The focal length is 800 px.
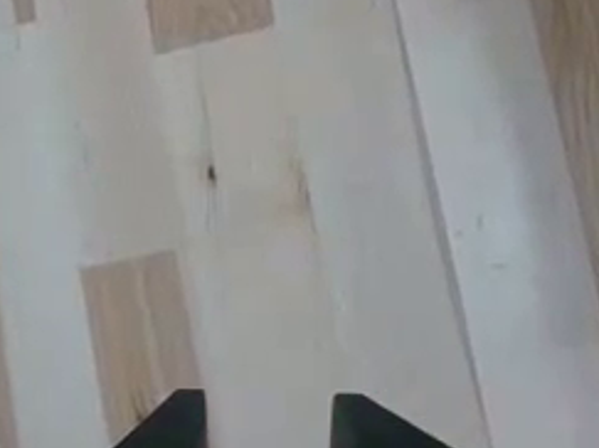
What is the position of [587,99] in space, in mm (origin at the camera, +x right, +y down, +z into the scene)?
(97, -42, 291)

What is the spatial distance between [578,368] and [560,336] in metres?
0.012

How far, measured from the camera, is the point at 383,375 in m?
0.281

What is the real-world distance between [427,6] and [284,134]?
0.068 metres

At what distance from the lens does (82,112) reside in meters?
0.302

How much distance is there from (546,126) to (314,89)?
81 mm

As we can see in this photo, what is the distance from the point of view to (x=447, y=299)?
11.16 inches

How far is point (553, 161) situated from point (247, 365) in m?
0.127

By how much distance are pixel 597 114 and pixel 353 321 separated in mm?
109

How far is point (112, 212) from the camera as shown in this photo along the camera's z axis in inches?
11.62

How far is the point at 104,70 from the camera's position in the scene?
0.996ft

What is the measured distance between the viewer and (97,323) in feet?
0.949

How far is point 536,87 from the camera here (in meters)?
0.292

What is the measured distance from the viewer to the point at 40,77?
0.305 meters

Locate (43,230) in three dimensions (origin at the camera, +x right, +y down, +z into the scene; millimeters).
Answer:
(-99, 2, 296)

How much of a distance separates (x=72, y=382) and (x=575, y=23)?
22.0cm

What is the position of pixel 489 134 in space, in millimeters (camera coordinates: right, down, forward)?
(64, -31, 291)

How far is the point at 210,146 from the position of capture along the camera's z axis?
297 mm
